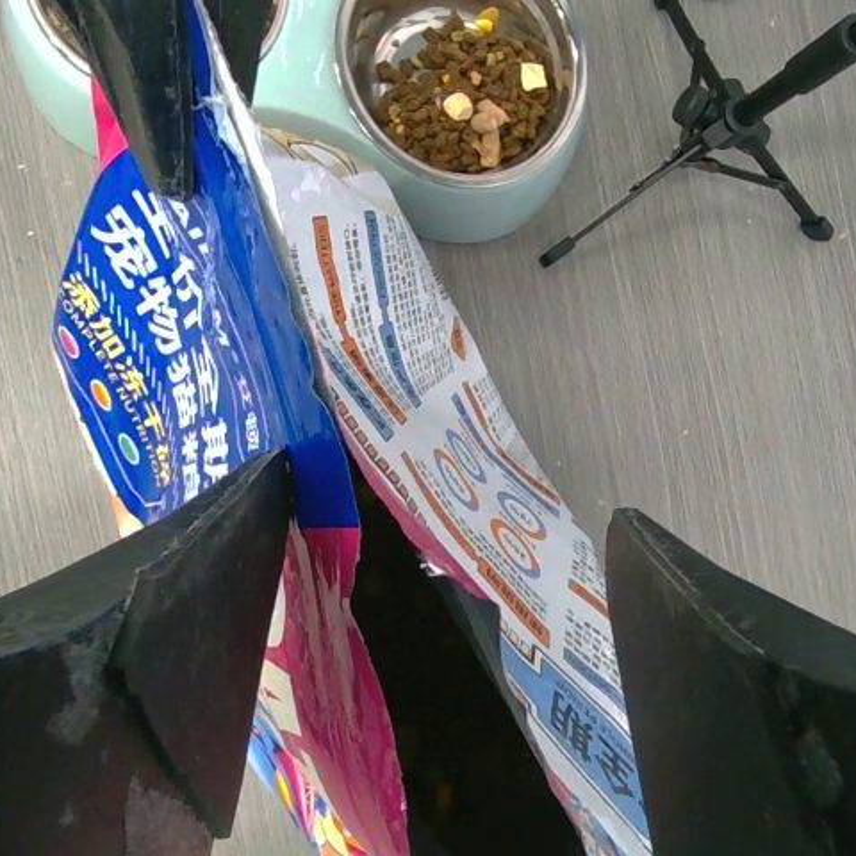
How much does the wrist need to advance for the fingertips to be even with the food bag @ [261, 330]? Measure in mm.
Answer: 27 mm
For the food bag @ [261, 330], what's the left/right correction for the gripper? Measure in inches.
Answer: left by 1.4 in
